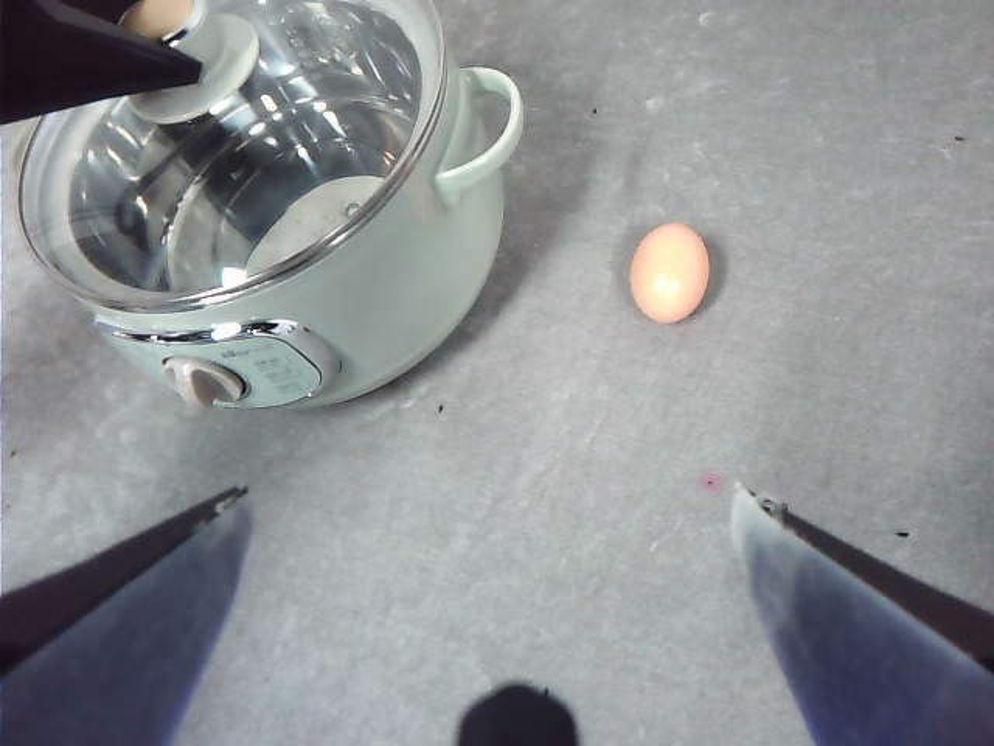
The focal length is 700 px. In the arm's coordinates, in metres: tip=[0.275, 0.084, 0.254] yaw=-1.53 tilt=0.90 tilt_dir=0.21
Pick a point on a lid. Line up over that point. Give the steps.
Lid: at (177, 198)
Where the gripper would land: (605, 665)
Gap right in the picture ≈ -0.247 m
Gap up in the picture ≈ 0.268 m
Picture right, in the arm's axes = (cos(yaw), sin(yaw)) = (cos(-1.53), sin(-1.53)) = (0.041, -0.999)
Picture up, in the arm's axes = (-sin(yaw), cos(yaw)) = (0.999, 0.041)
Move = gap right × picture right + gap up × picture up = -0.247 × (0.041, -0.999) + 0.268 × (0.999, 0.041) = (0.258, 0.258) m
New position = tip + move = (0.275, 0.084) + (0.258, 0.258) = (0.533, 0.342) m
Distance to move = √(0.258² + 0.258²) = 0.365 m
Lined up before the move (within 0.02 m)? 0.365 ≥ 0.02, so no
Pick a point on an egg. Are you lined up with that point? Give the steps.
Egg: at (671, 268)
Where the gripper would land: (605, 665)
Gap right in the picture ≈ 0.051 m
Gap up in the picture ≈ 0.193 m
Picture right, in the arm's axes = (cos(yaw), sin(yaw)) = (cos(-1.53), sin(-1.53)) = (0.041, -0.999)
Picture up, in the arm's axes = (-sin(yaw), cos(yaw)) = (0.999, 0.041)
Move = gap right × picture right + gap up × picture up = 0.051 × (0.041, -0.999) + 0.193 × (0.999, 0.041) = (0.195, -0.043) m
New position = tip + move = (0.275, 0.084) + (0.195, -0.043) = (0.470, 0.041) m
Distance to move = √(0.195² + (-0.043)²) = 0.200 m
Lined up (within 0.02 m)? 0.200 ≥ 0.02, so no
